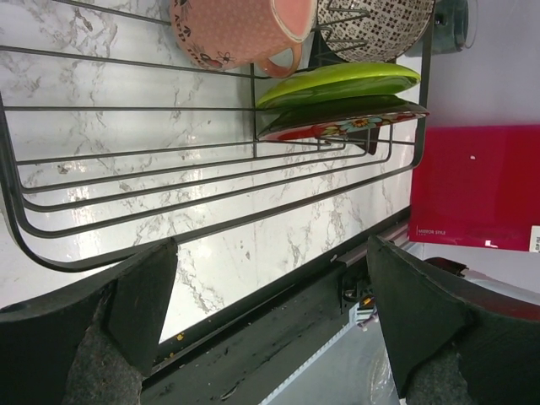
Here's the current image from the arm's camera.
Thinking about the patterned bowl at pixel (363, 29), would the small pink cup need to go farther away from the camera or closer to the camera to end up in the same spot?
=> Farther.
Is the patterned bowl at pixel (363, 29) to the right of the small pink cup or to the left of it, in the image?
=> Right.
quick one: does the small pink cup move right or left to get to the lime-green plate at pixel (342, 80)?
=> Right.
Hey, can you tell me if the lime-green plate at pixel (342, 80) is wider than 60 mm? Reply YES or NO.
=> NO.
